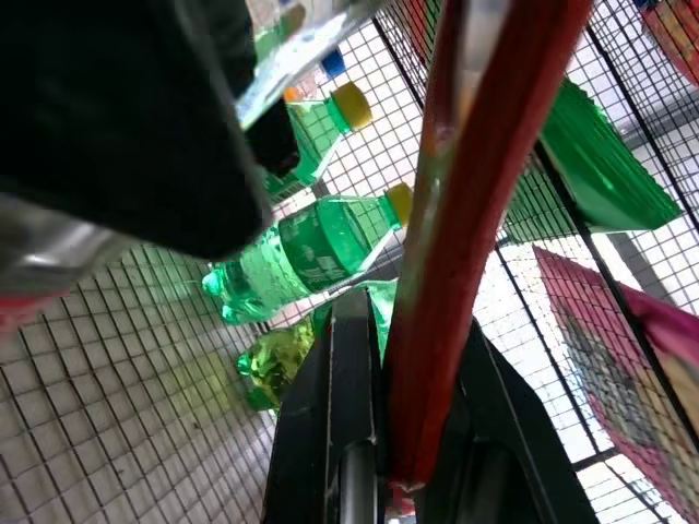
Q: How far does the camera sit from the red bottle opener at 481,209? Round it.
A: 5 cm
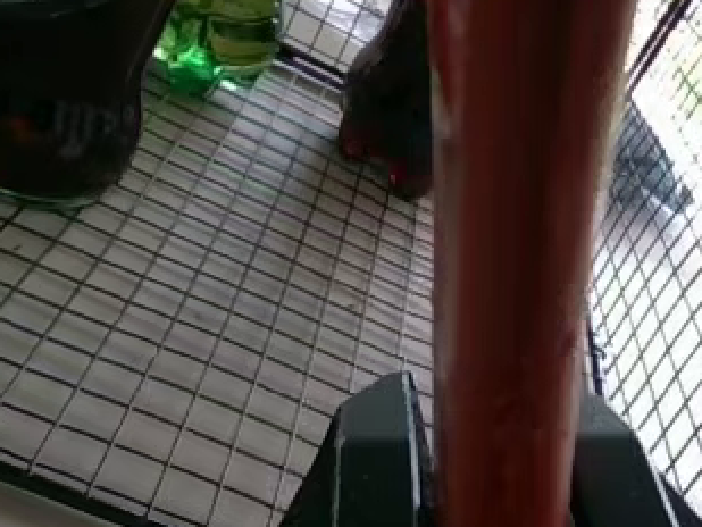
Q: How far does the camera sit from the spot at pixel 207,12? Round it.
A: 30 cm
